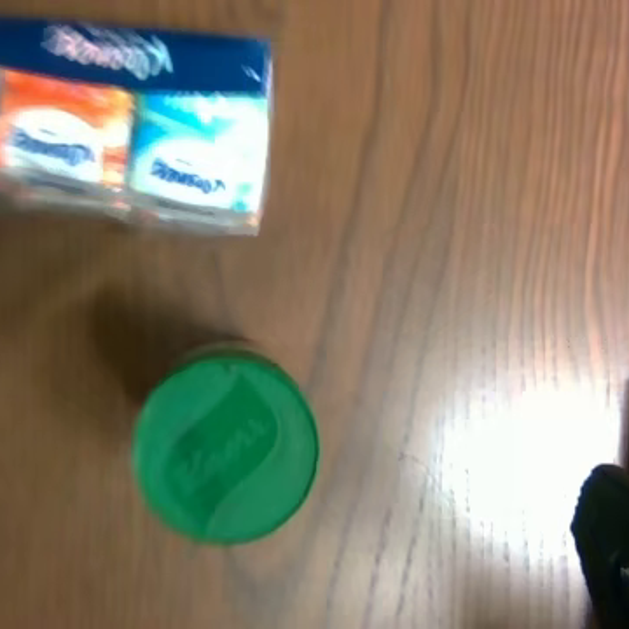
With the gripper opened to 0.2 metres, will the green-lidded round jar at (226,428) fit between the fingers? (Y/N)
Y

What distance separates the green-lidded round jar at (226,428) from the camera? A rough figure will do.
19 centimetres

